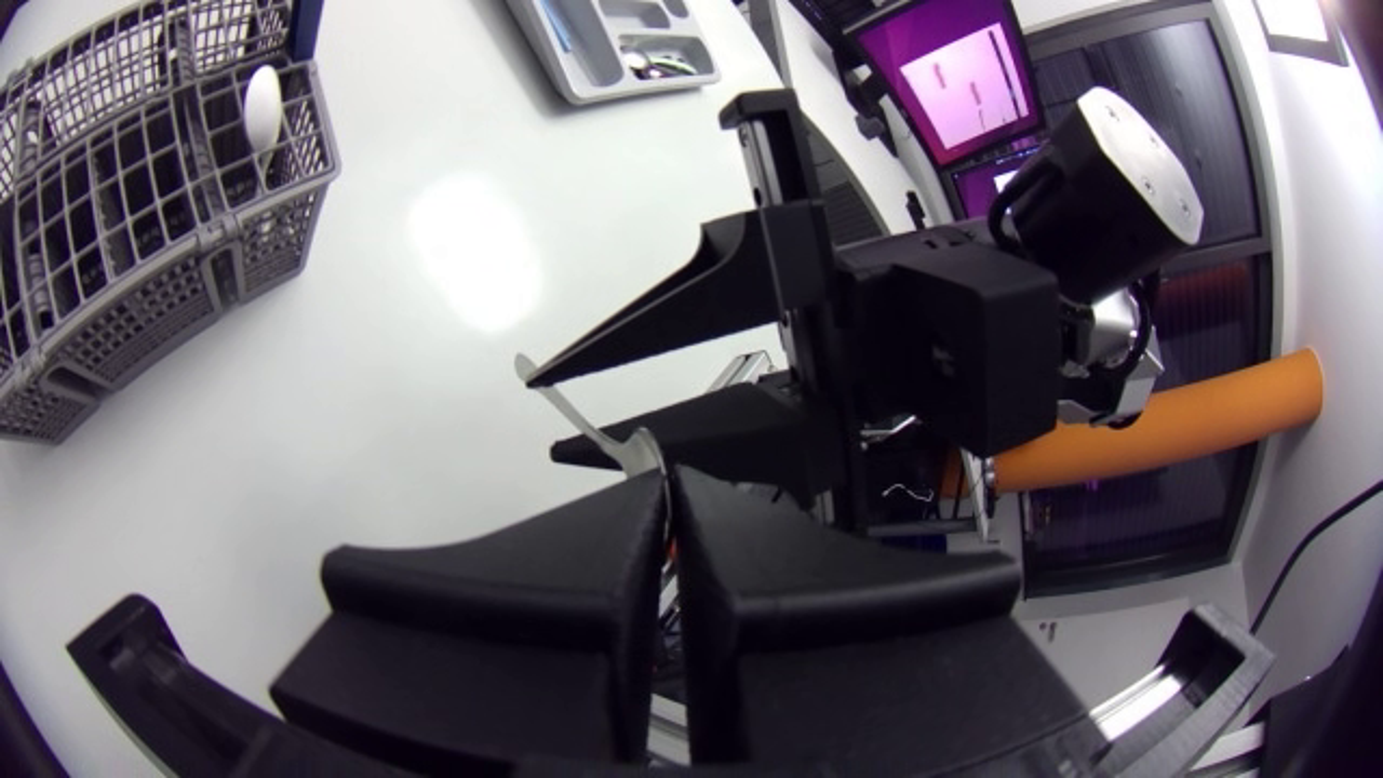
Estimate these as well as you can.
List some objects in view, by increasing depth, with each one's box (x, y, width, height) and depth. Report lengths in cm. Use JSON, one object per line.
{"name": "computer monitor", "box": [847, 0, 195, 166], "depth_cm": 98.9}
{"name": "computer monitor", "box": [951, 147, 86, 71], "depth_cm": 142.2}

